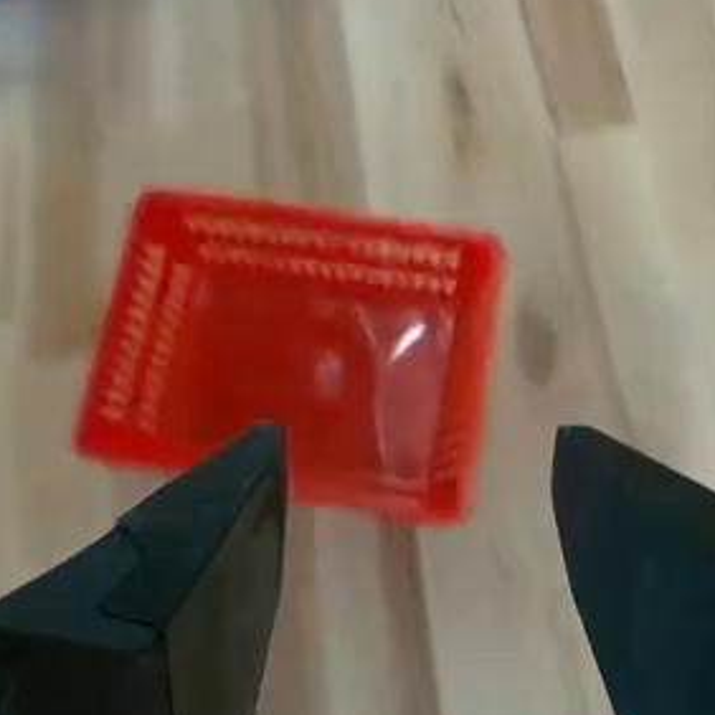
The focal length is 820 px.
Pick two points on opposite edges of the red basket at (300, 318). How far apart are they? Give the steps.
Real size: about 15.5 cm
Opposite edges: (106, 318), (486, 385)
Size in pixels = sqrt((486 - 106)^2 + (385 - 318)^2) = 386 px
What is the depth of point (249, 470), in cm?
8.9
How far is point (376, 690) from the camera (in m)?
0.34
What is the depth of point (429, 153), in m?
0.41
